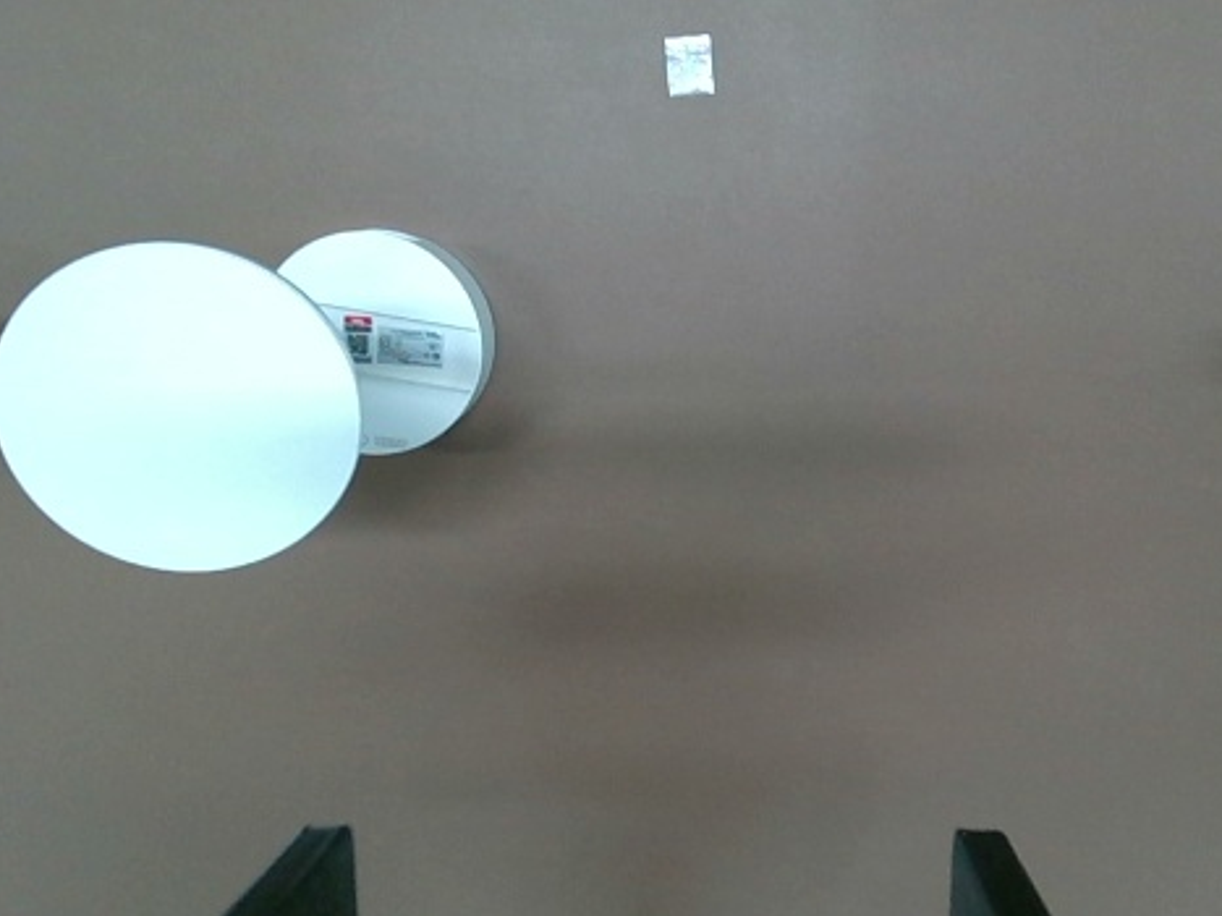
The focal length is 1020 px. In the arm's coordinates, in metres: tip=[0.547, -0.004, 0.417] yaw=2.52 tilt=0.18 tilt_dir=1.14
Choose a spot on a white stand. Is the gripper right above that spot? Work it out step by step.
White stand: at (179, 409)
Spot straight below the gripper: (674, 385)
Gap right in the picture ≈ -0.170 m
Gap up in the picture ≈ 0.035 m, after correcting for the viewing angle (in raw pixels, the point is below the landing spot)
Picture right, in the arm's axes = (cos(yaw), sin(yaw)) = (cos(2.52), sin(2.52)) = (-0.813, 0.582)
Picture up, in the arm's axes = (-sin(yaw), cos(yaw)) = (-0.582, -0.813)
Move = gap right * picture right + gap up * picture up = -0.170 * (-0.813, 0.582) + 0.035 * (-0.582, -0.813) = (0.118, -0.127) m
Goal = tip + move = (0.547, -0.004) + (0.118, -0.127) = (0.665, -0.131) m
Distance to move = sqrt(0.118^2 + (-0.127)^2) = 0.173 m
Lined up (within 0.02 m)? 0.173 >= 0.02, so no
